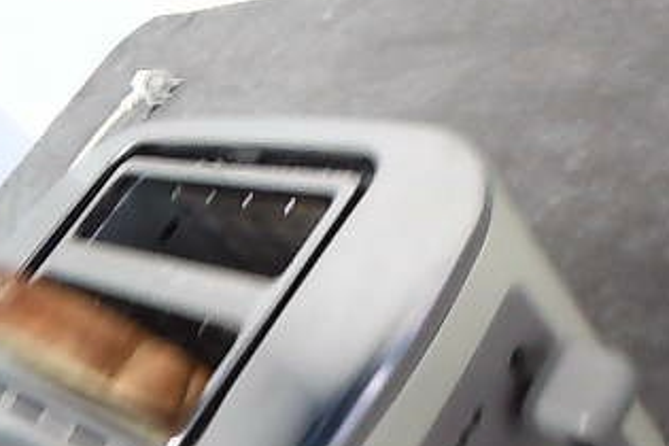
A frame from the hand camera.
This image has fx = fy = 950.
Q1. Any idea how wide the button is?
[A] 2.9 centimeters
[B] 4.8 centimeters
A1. A

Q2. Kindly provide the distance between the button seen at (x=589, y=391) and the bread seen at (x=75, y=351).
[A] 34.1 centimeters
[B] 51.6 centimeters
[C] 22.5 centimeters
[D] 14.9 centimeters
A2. D

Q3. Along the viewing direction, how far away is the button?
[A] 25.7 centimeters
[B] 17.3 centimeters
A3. A

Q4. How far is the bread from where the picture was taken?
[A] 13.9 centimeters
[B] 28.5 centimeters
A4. B

